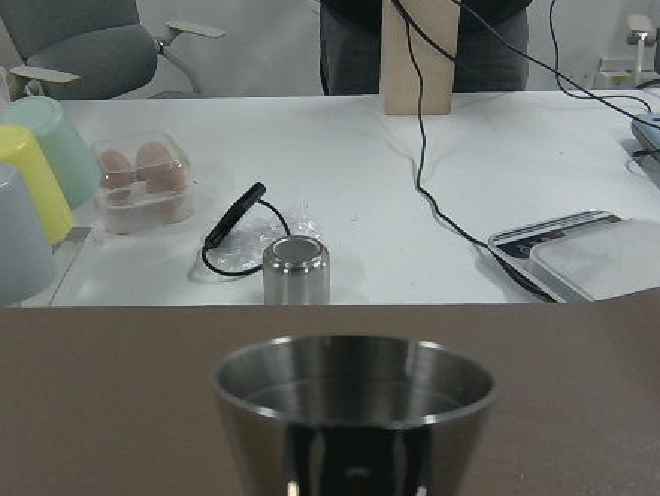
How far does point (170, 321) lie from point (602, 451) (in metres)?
0.240

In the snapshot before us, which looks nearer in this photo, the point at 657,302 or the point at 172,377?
the point at 172,377

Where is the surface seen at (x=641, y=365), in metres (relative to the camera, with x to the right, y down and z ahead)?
(0.166, 0.063, 0.382)

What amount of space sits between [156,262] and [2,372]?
0.300 m

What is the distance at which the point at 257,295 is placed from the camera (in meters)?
0.616

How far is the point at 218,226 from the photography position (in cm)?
65.8

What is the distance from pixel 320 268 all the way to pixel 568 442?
0.911ft

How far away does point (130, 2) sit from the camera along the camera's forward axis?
1.944 m

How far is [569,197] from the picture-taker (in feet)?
2.566

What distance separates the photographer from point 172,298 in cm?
61.4

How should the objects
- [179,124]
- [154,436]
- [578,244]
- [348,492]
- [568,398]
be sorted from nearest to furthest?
[348,492], [154,436], [568,398], [578,244], [179,124]

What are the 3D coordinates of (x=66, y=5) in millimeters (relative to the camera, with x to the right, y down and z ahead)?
(-692, -638, 1787)

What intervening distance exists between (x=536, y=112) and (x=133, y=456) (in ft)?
2.735

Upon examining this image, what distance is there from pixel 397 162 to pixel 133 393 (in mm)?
569

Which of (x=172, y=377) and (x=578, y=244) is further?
(x=578, y=244)

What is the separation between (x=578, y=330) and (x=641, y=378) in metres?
0.045

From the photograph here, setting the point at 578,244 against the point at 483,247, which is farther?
the point at 483,247

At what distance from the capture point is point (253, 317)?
1.360 feet

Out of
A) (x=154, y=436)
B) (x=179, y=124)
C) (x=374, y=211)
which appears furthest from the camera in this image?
(x=179, y=124)

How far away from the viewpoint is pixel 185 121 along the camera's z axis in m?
0.986

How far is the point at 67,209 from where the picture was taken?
0.558 m

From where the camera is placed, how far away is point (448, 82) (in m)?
0.979

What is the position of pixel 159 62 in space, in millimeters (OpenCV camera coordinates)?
(-520, -566, 2086)
